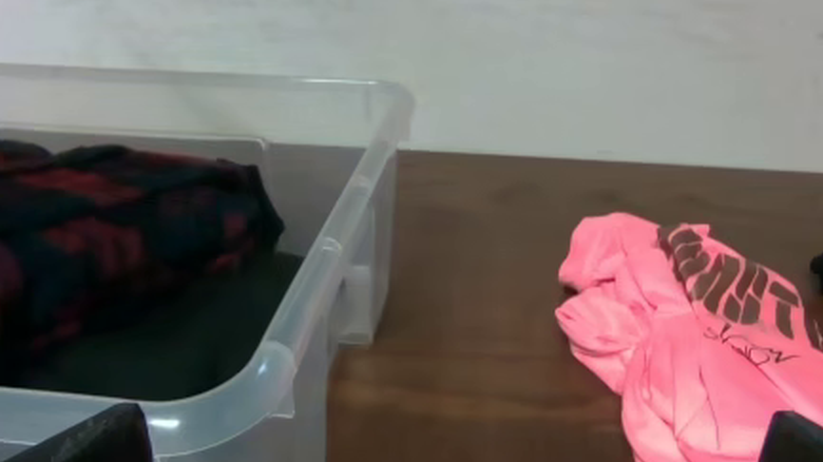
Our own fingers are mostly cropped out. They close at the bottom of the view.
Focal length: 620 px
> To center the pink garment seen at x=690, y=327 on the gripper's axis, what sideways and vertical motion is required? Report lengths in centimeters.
Go 12.4 cm to the right and 11.0 cm down.
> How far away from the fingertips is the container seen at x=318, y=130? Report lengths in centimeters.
Approximately 31.6 cm.
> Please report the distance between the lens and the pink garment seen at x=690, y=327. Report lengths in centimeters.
Somewhere near 32.6 cm.
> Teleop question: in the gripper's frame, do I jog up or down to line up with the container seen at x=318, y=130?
In the gripper's frame, pointing straight at the container seen at x=318, y=130 requires the gripper to move down.
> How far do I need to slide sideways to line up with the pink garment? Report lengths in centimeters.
It comes to 12.4 cm to the right.
